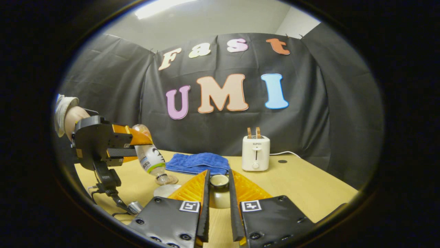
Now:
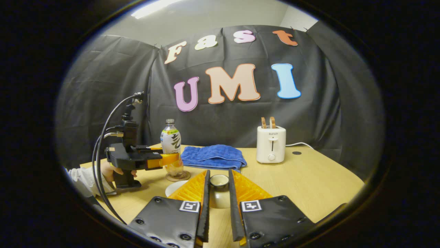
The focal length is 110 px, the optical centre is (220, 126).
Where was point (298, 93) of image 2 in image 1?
[286, 104]
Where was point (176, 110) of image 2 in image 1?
[167, 117]
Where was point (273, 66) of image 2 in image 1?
[262, 76]
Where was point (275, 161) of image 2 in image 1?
[259, 169]
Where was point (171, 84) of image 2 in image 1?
[163, 91]
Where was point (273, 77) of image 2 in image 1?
[262, 88]
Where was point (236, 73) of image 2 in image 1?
[226, 84]
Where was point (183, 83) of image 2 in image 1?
[174, 91]
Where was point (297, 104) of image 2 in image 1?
[284, 114]
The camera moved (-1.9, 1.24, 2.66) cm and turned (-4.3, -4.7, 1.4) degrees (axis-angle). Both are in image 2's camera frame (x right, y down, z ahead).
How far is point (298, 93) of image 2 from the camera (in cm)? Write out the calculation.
Match in image 1: (286, 104)
Lens distortion: too large to triangulate
Estimated depth ≈ 55.9 cm
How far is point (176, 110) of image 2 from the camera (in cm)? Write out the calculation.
Match in image 1: (167, 117)
Lens distortion: too large to triangulate
Estimated depth ≈ 94.2 cm
